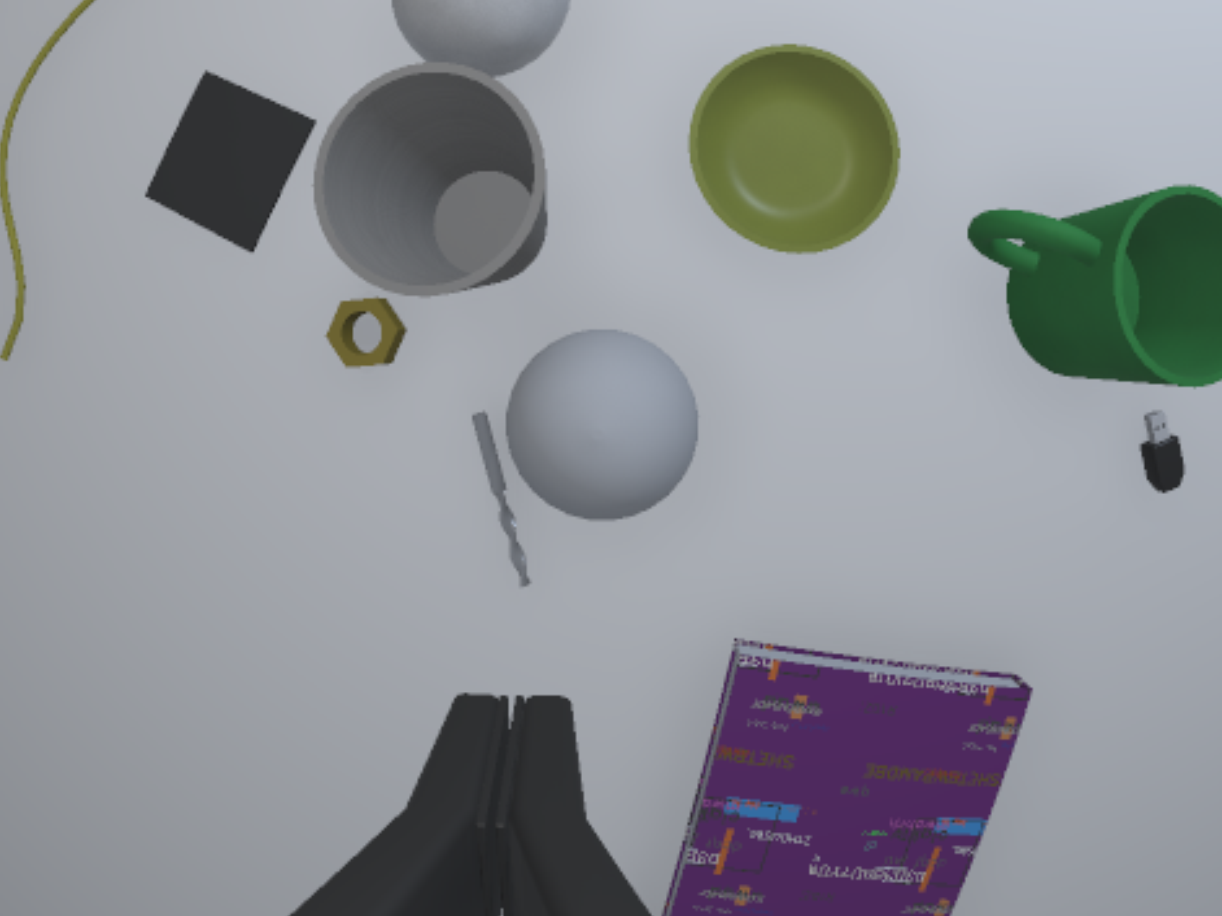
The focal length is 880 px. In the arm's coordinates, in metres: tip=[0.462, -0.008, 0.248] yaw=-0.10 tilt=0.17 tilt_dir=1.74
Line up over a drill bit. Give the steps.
Drill bit: at (499, 491)
Spot straight below the gripper: (592, 497)
Gap right in the picture ≈ -0.039 m
Gap up in the picture ≈ -0.008 m
Picture right, in the arm's axes = (cos(yaw), sin(yaw)) = (cos(-0.10), sin(-0.10)) = (0.995, -0.100)
Picture up, in the arm's axes = (-sin(yaw), cos(yaw)) = (0.100, 0.995)
Move = gap right · picture right + gap up · picture up = -0.039 · (0.995, -0.100) + (-0.008) · (0.100, 0.995) = (-0.040, -0.004) m
Target = tip + move = (0.462, -0.008) + (-0.040, -0.004) = (0.422, -0.012) m
Length of the move = √((-0.040)² + (-0.004)²) = 0.040 m
Lined up before the move (within 0.02 m)? 0.040 ≥ 0.02, so no
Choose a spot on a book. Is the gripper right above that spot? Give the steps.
Book: at (836, 813)
Spot straight below the gripper: (592, 497)
Gap right in the picture ≈ 0.097 m
Gap up in the picture ≈ -0.143 m
Picture right, in the arm's axes = (cos(yaw), sin(yaw)) = (cos(-0.10), sin(-0.10)) = (0.995, -0.100)
Picture up, in the arm's axes = (-sin(yaw), cos(yaw)) = (0.100, 0.995)
Move = gap right · picture right + gap up · picture up = 0.097 · (0.995, -0.100) + (-0.143) · (0.100, 0.995) = (0.082, -0.152) m
Target = tip + move = (0.462, -0.008) + (0.082, -0.152) = (0.544, -0.160) m
Length of the move = √(0.082² + (-0.152)²) = 0.173 m
Lined up (within 0.02 m)? 0.173 ≥ 0.02, so no
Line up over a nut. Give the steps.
Nut: at (346, 323)
Spot straight below the gripper: (592, 497)
Gap right in the picture ≈ -0.098 m
Gap up in the picture ≈ 0.057 m
Picture right, in the arm's axes = (cos(yaw), sin(yaw)) = (cos(-0.10), sin(-0.10)) = (0.995, -0.100)
Picture up, in the arm's axes = (-sin(yaw), cos(yaw)) = (0.100, 0.995)
Move = gap right · picture right + gap up · picture up = -0.098 · (0.995, -0.100) + 0.057 · (0.100, 0.995) = (-0.092, 0.067) m
Target = tip + move = (0.462, -0.008) + (-0.092, 0.067) = (0.370, 0.059) m
Length of the move = √((-0.092)² + 0.067²) = 0.114 m
Lined up before the move (within 0.02 m)? 0.114 ≥ 0.02, so no
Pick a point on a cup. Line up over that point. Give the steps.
Cup: at (431, 182)
Spot straight below the gripper: (592, 497)
Gap right in the picture ≈ -0.062 m
Gap up in the picture ≈ 0.109 m
Picture right, in the arm's axes = (cos(yaw), sin(yaw)) = (cos(-0.10), sin(-0.10)) = (0.995, -0.100)
Picture up, in the arm's axes = (-sin(yaw), cos(yaw)) = (0.100, 0.995)
Move = gap right · picture right + gap up · picture up = -0.062 · (0.995, -0.100) + 0.109 · (0.100, 0.995) = (-0.051, 0.115) m
Target = tip + move = (0.462, -0.008) + (-0.051, 0.115) = (0.411, 0.107) m
Length of the move = √((-0.051)² + 0.115²) = 0.126 m
Lined up before the move (within 0.02 m)? 0.126 ≥ 0.02, so no
